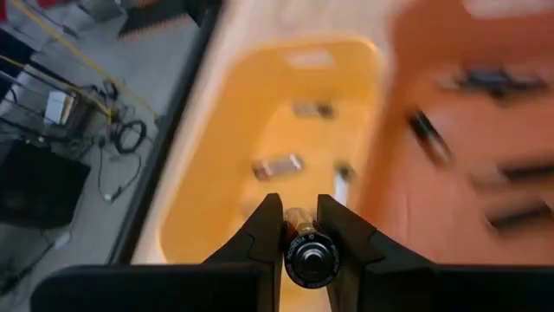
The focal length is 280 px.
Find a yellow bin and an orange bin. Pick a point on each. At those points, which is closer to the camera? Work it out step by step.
Yellow bin: pixel (259, 130), depth ≈ 29.8 cm
Orange bin: pixel (458, 130), depth ≈ 21.6 cm
Depths: 21.6 < 29.8
Answer: orange bin
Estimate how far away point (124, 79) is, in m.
2.551
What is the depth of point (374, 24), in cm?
30.4
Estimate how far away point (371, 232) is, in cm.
7.2
